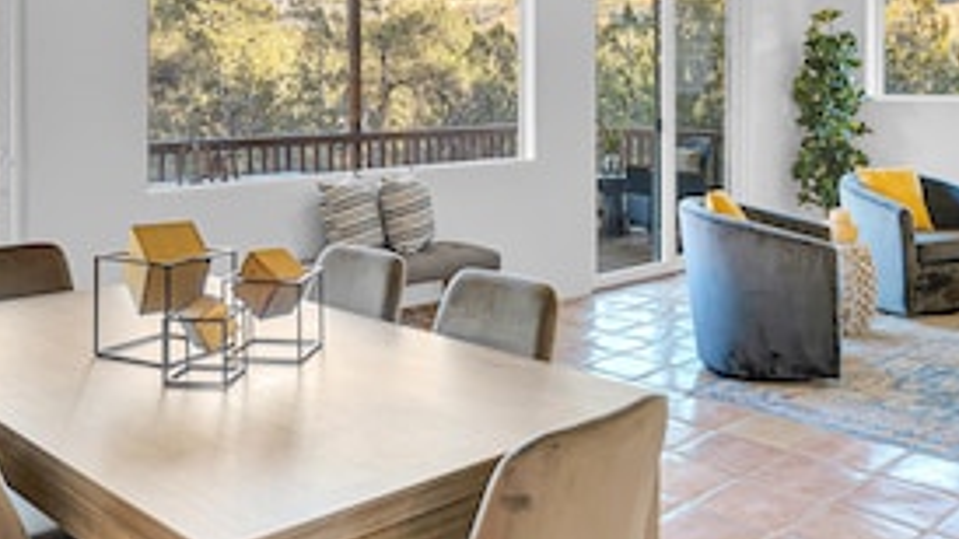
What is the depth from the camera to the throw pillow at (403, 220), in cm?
525.8
